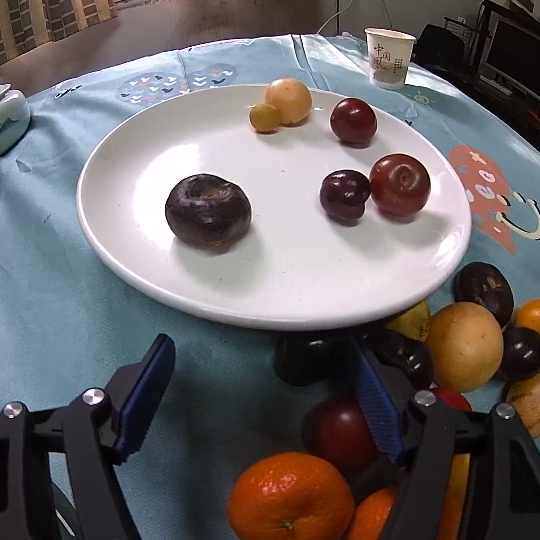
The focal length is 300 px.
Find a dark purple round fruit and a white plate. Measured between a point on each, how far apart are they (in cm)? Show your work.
Dark purple round fruit: pixel (346, 191), depth ~ 16.3 cm
White plate: pixel (300, 270), depth ~ 15.5 cm
Difference in the image plane ~ 5.3 cm
Depth difference = 16.3 - 15.5 = 0.8 cm
Total distance = sqrt(difference in the image plane**2 + depth difference**2) = sqrt(5.3**2 + 0.8**2) = 5.4 cm
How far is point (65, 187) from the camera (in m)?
0.213
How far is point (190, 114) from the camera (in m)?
0.241
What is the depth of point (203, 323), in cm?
14.5
